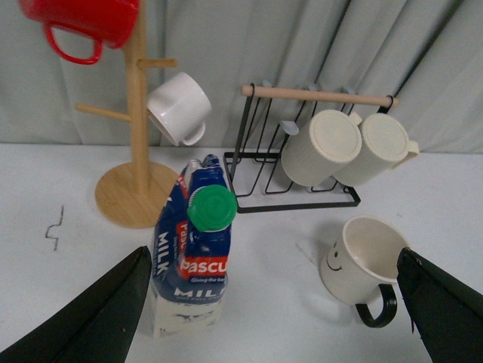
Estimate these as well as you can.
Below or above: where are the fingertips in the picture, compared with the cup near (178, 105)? below
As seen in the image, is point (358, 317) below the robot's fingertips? yes
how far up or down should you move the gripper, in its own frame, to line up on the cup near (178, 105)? 0.026 m down
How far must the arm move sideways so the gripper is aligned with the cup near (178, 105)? 0.083 m left
